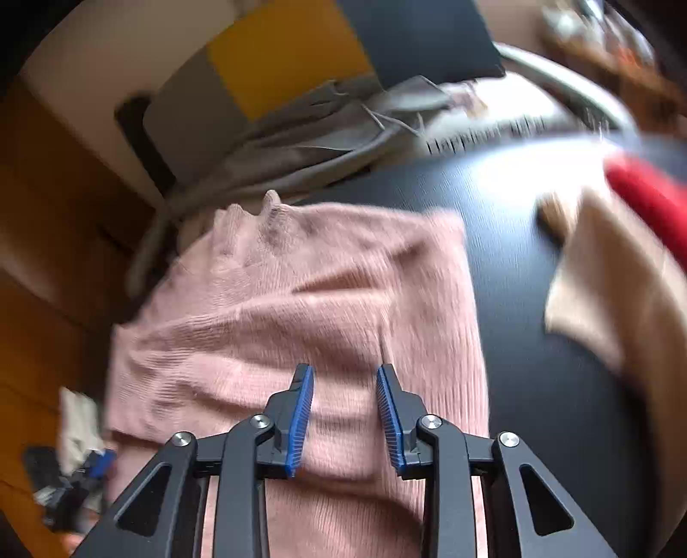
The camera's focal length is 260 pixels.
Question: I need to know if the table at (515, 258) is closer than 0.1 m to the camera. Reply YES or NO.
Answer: NO

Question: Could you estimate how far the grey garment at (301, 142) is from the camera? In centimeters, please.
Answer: 52.5 cm

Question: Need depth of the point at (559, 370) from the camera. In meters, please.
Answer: 0.113 m

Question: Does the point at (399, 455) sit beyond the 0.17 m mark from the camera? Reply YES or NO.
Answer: NO

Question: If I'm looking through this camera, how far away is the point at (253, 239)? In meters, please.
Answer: 0.263 m

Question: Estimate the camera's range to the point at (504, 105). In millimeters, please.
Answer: 353 mm

